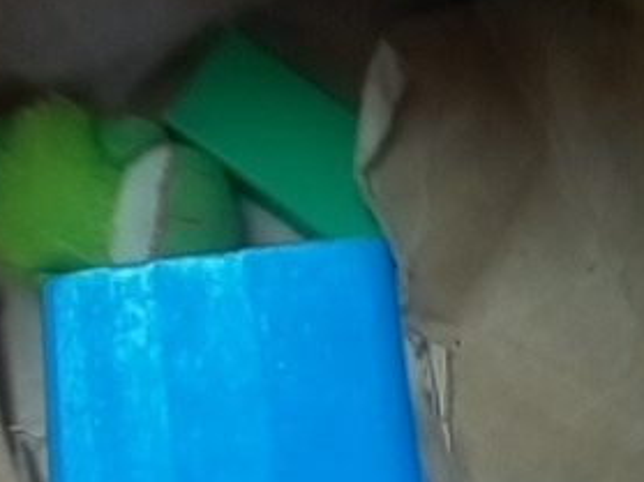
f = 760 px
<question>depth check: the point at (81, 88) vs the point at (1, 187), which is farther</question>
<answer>The point at (81, 88).</answer>
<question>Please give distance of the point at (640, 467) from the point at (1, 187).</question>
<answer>17.1 cm.</answer>
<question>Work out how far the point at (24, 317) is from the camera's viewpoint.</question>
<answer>19.5 cm.</answer>
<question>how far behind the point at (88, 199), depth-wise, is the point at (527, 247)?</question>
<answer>3.7 cm.</answer>
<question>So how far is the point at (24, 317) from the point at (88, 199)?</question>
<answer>4.5 cm.</answer>
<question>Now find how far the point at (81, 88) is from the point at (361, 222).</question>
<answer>8.1 cm.</answer>
